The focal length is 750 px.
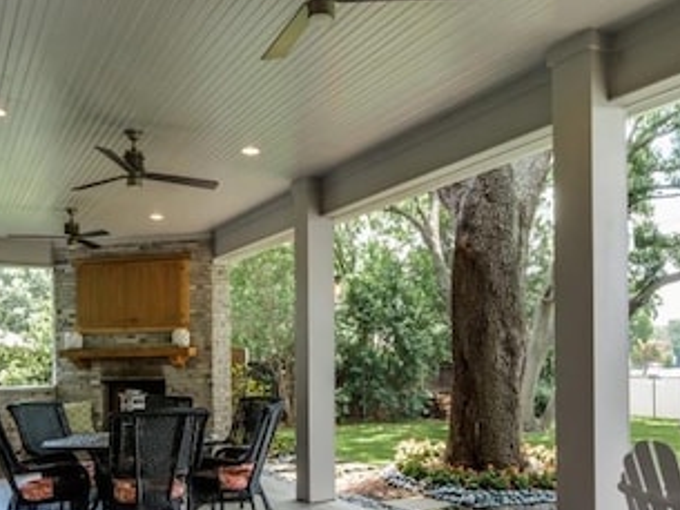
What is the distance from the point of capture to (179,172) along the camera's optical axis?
6.62 meters

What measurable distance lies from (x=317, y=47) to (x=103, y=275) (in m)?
6.18

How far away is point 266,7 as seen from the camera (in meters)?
3.63

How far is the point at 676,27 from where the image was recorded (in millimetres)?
3552

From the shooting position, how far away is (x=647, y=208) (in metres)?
10.1

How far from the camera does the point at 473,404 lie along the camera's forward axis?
7232 millimetres

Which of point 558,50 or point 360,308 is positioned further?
point 360,308

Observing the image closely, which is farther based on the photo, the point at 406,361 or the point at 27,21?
the point at 406,361

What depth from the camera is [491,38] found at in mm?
3947

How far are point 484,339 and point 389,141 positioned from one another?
249 cm

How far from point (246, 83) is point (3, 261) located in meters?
6.17

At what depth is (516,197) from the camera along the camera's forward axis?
759cm

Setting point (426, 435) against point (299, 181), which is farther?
point (426, 435)

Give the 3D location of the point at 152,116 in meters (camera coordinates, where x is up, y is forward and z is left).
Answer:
(0.88, 5.14, 1.21)

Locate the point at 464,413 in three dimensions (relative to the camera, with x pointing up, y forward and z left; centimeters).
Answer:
(-157, 727, -124)

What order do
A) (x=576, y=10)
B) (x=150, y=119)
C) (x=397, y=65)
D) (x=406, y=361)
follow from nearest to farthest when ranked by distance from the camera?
1. (x=576, y=10)
2. (x=397, y=65)
3. (x=150, y=119)
4. (x=406, y=361)

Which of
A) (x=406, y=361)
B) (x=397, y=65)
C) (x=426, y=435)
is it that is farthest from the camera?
(x=406, y=361)

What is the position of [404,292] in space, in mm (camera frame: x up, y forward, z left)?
(-748, 14150, -1228)

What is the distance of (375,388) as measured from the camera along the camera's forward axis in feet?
45.1

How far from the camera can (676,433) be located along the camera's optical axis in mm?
11226

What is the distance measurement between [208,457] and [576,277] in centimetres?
332

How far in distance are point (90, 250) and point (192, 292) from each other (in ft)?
4.68

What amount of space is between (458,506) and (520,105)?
3.32 metres
